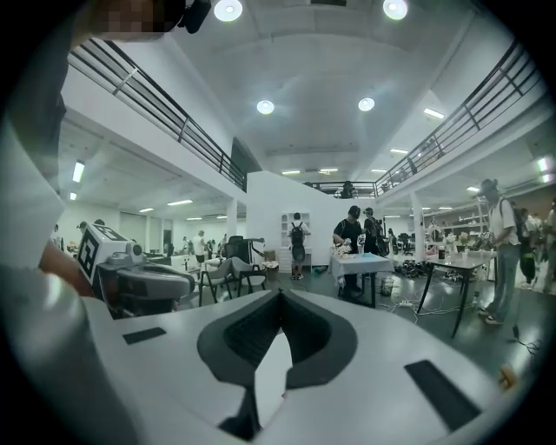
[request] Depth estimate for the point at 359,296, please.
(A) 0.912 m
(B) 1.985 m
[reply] (B)
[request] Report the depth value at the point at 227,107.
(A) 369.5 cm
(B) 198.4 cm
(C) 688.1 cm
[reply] (A)
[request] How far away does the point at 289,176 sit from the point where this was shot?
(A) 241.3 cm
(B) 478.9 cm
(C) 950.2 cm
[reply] (C)
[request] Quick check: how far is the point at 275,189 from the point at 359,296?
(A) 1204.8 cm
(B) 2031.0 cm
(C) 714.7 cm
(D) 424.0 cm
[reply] (D)
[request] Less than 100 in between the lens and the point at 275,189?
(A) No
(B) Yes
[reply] (A)
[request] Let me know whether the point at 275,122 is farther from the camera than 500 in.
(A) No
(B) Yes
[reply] (A)
